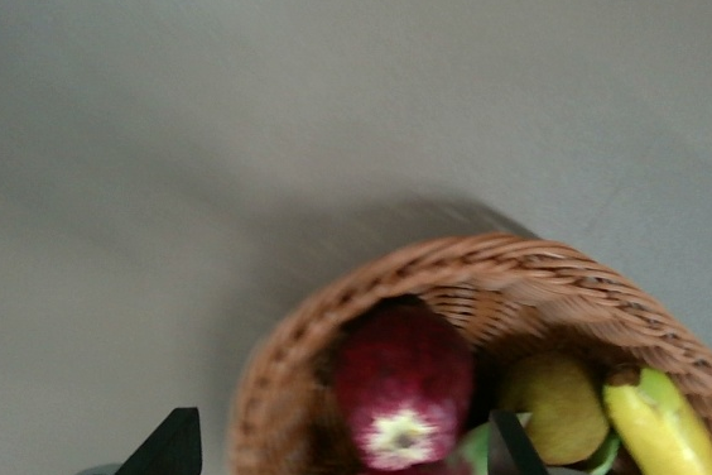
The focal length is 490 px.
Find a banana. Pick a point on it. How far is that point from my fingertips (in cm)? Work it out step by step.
Where the fingertips would meet: pixel (344, 438), depth ≈ 16.4 cm
Banana: pixel (667, 437), depth ≈ 23.9 cm
Ahead = object depth − fingertip depth = 23.9 − 16.4 = 7.5 cm
Right of the fingertips ≈ 15.5 cm
Down from the fingertips ≈ 2.9 cm
Distance = √(ahead² + right² + down²) = √(7.5² + 15.5² + 2.9²) = 17.5 cm
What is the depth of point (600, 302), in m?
0.228
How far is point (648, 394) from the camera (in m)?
0.236
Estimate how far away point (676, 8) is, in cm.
25.5
